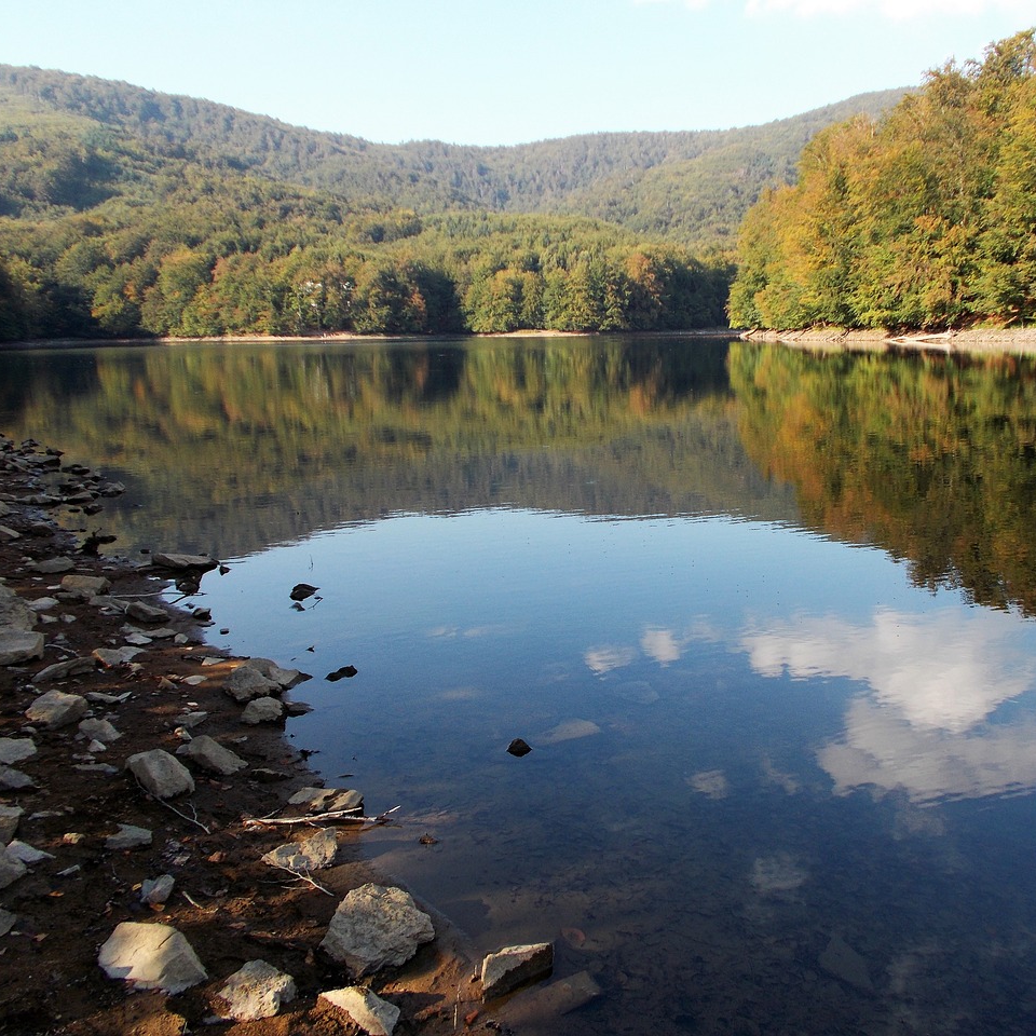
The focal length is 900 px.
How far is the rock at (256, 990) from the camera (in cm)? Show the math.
Opposite edges: (218, 993), (296, 993)
True span ≈ 36.5 cm
Span in pixels = 296 - 218 = 78 px
Depth = focal length * true span / span in pixels = 900 * 36.5 / 78 = 421.2 cm
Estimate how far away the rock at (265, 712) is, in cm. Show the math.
Opposite edges: (240, 715), (285, 709)
True span ≈ 38.4 cm
Span in pixels = sqrt((285 - 240)^2 + (715 - 709)^2) = 45 px
Depth = focal length * true span / span in pixels = 900 * 38.4 / 45 = 768.0 cm
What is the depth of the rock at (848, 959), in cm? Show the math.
Opposite edges: (820, 953), (872, 989)
True span ≈ 33.5 cm
Span in pixels = sqrt((872 - 820)^2 + (989 - 953)^2) = 63 px
Depth = focal length * true span / span in pixels = 900 * 33.5 / 63 = 478.6 cm
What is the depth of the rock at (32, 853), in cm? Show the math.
Opposite edges: (9, 842), (49, 859)
True span ≈ 24.1 cm
Span in pixels = sqrt((49 - 9)^2 + (859 - 842)^2) = 43 px
Depth = focal length * true span / span in pixels = 900 * 24.1 / 43 = 504.4 cm
